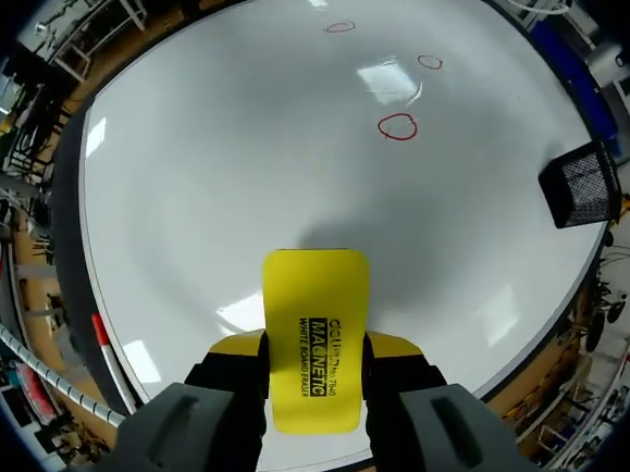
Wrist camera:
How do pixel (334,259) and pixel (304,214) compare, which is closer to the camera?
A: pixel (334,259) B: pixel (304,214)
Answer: A
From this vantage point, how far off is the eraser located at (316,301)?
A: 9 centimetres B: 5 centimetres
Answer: A
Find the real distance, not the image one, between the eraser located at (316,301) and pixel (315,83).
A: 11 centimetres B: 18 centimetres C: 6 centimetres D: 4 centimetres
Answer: B
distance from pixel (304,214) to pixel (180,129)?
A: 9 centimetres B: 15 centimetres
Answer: B
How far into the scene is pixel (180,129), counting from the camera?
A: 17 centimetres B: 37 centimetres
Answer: A
